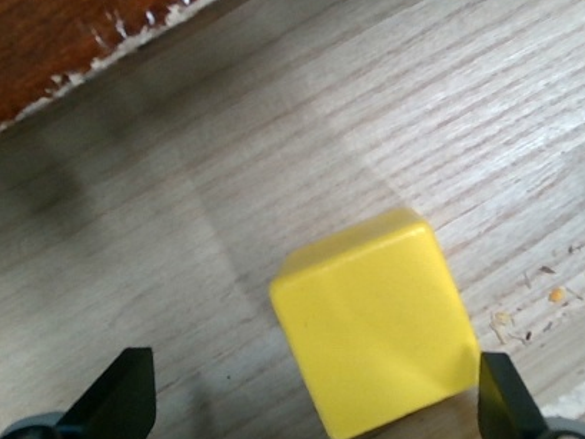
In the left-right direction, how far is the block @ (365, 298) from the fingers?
I'd say 1.3 cm to the right.
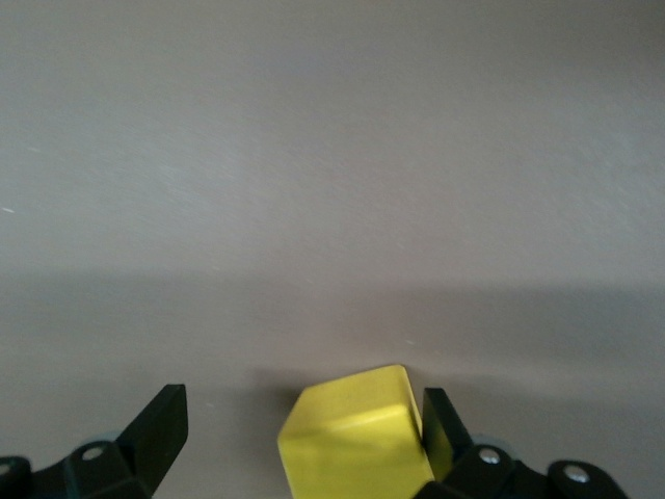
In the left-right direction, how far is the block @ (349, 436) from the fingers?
I'd say 1.6 cm to the right.
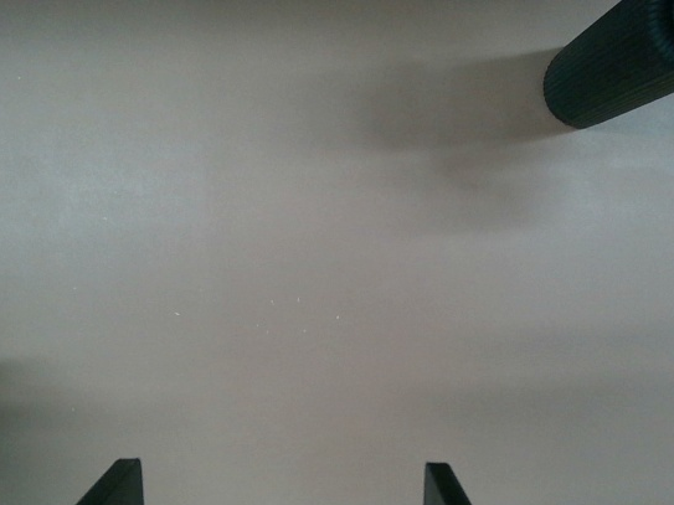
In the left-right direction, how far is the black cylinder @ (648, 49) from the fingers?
I'd say 27.9 cm to the right.
